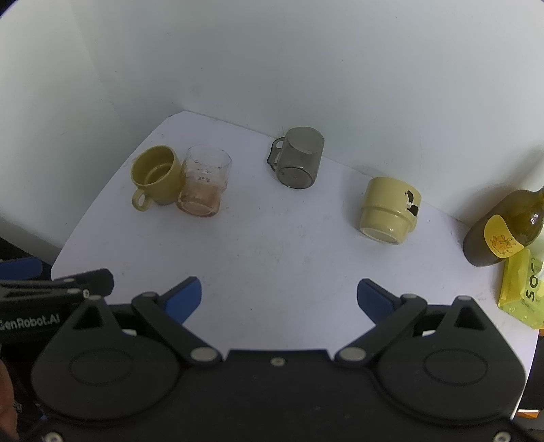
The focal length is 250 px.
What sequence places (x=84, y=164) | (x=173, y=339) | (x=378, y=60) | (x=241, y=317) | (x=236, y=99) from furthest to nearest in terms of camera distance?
(x=84, y=164) → (x=236, y=99) → (x=241, y=317) → (x=378, y=60) → (x=173, y=339)

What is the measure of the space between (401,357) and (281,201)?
37.2 cm

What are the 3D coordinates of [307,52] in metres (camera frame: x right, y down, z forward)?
(0.039, -0.233, 0.287)

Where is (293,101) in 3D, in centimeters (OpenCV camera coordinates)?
(2.3, -19.8, 37.6)

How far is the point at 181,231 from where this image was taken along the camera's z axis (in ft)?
1.304

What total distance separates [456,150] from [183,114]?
552 millimetres

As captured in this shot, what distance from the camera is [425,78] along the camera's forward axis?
240mm

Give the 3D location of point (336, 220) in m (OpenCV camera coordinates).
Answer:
(0.092, -0.007, 0.401)

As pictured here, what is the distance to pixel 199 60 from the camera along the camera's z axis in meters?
0.360

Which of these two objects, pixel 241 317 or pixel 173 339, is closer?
pixel 173 339

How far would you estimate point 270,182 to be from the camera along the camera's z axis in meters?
0.432

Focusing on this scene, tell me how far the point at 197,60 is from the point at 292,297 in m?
0.421

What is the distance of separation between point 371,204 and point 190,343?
33.4 cm

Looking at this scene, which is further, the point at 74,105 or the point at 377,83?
the point at 74,105

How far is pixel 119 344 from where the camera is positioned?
0.054 meters

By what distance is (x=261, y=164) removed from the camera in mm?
450

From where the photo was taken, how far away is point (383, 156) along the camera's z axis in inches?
15.45

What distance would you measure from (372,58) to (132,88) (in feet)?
1.753

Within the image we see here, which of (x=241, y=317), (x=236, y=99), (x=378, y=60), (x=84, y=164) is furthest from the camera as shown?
(x=84, y=164)

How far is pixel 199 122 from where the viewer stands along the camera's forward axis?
504 mm

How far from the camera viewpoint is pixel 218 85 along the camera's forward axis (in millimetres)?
406

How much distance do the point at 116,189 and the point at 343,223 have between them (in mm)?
441

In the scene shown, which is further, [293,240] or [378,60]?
[293,240]
